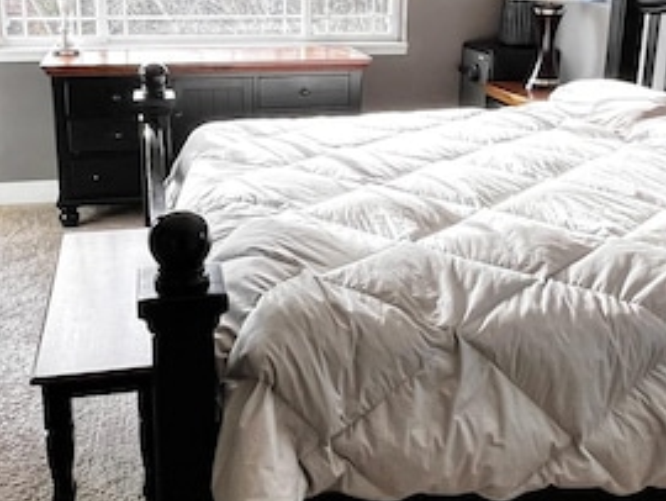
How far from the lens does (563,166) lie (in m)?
2.59

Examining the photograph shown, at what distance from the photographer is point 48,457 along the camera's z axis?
224 centimetres

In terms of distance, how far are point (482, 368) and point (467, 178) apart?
899mm

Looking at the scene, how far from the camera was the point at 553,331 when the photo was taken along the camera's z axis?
5.47ft

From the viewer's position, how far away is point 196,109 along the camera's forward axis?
399cm

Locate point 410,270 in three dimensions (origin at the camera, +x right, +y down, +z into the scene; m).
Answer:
(0.17, 0.04, 1.77)

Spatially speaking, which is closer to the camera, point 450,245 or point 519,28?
point 450,245

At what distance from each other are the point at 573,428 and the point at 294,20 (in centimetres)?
337

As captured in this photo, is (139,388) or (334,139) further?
(334,139)

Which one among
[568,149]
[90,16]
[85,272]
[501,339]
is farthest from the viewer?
[90,16]

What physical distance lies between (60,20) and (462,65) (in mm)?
2317

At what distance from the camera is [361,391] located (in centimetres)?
160

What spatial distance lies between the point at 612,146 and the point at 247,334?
1.78 metres

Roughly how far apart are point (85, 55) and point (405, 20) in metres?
1.83

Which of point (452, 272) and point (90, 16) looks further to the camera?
point (90, 16)

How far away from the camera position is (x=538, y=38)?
443cm

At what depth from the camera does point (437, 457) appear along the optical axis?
5.34 feet

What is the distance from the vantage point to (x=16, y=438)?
2.41 m

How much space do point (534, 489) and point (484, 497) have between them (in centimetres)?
11

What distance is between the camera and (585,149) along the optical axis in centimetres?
277

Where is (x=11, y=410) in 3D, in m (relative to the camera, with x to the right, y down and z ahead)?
(-1.01, 0.49, 2.54)

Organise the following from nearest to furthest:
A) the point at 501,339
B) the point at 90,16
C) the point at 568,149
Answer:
the point at 501,339, the point at 568,149, the point at 90,16

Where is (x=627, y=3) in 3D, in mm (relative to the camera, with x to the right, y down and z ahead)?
(1317, -1110, 3481)
